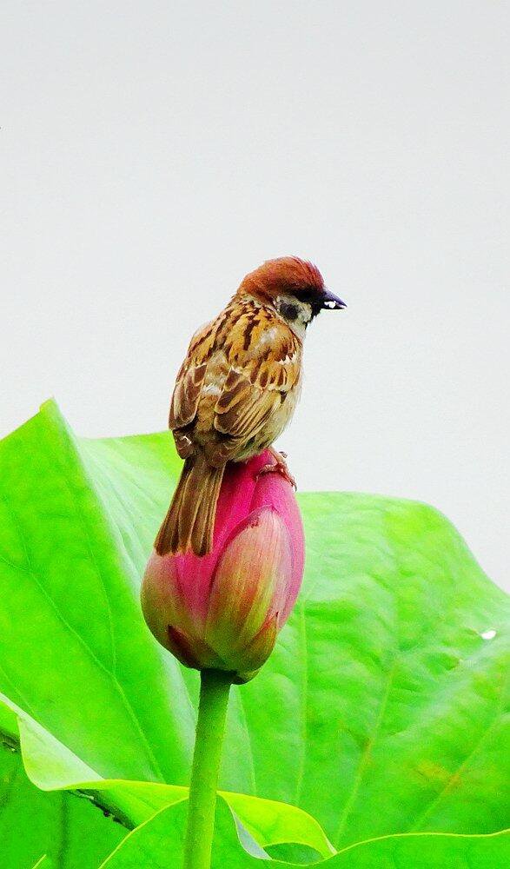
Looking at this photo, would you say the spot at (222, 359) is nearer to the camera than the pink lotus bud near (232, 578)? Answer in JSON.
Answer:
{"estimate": false}
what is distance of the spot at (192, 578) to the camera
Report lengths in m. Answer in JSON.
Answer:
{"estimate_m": 0.633}
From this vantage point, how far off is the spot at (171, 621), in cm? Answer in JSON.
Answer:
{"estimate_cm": 63.4}
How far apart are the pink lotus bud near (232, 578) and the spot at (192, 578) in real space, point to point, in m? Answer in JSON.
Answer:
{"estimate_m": 0.016}
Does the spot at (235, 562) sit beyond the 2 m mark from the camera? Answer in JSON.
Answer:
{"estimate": false}
